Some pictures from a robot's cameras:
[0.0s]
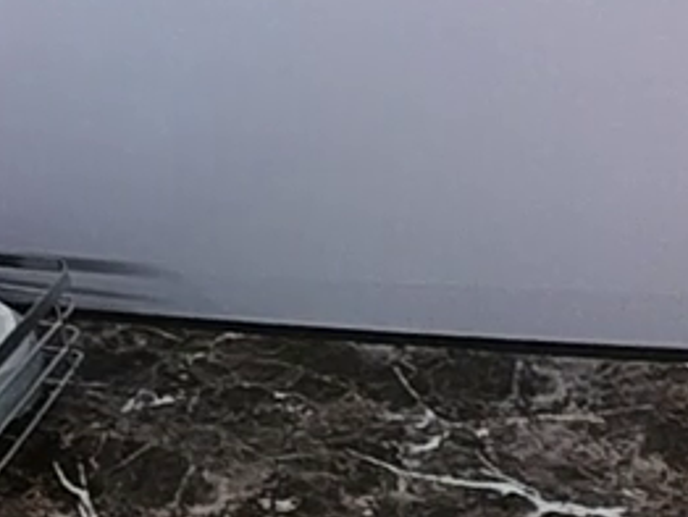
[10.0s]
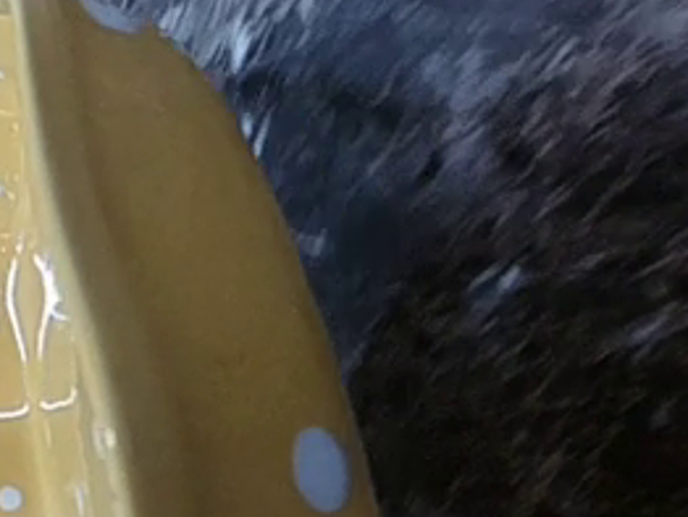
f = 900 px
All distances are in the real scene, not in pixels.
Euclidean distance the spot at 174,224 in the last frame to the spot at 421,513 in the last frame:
13.9 cm
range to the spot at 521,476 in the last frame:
17.7 cm
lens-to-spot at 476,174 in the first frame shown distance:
63.6 cm
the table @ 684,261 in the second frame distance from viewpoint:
15.5 cm
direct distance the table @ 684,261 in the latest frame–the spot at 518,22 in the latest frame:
6.5 cm
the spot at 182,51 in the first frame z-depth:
64.8 cm
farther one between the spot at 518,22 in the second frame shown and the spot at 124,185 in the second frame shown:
the spot at 518,22 in the second frame shown
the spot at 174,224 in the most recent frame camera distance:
7.5 cm
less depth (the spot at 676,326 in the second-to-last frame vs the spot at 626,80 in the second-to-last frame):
the spot at 626,80 in the second-to-last frame
